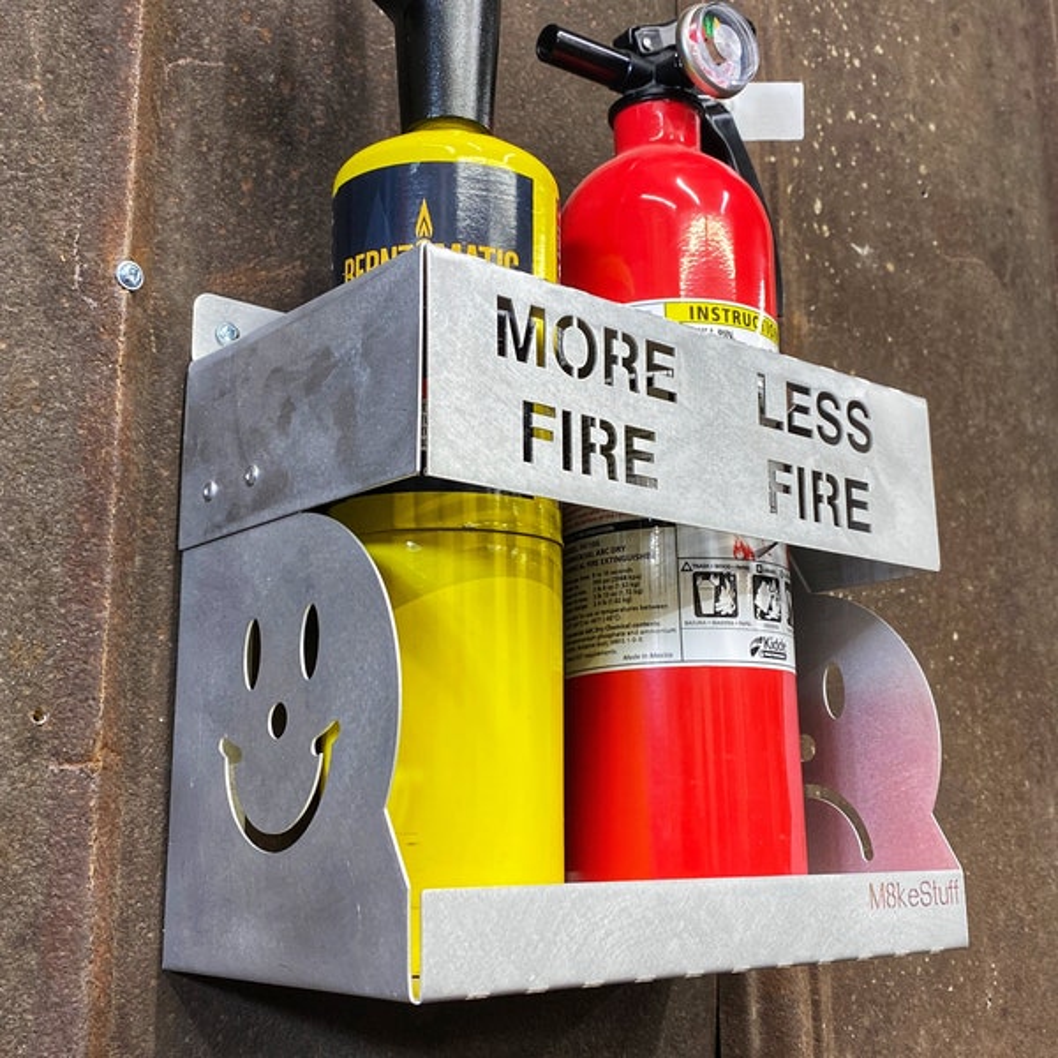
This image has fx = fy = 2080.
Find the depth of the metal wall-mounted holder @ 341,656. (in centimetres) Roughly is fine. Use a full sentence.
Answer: From the lens, the metal wall-mounted holder @ 341,656 is about 63 cm away.
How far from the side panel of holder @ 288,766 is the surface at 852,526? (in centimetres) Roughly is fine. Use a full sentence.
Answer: distance from the surface at 852,526 to the side panel of holder @ 288,766 is roughly 22 cm
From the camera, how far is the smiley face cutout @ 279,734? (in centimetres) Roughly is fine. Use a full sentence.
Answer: The camera's distance to the smiley face cutout @ 279,734 comes out to 66 cm.
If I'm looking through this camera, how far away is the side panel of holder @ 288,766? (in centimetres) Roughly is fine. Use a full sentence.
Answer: From the viewpoint of this photo, the side panel of holder @ 288,766 is 65 cm away.
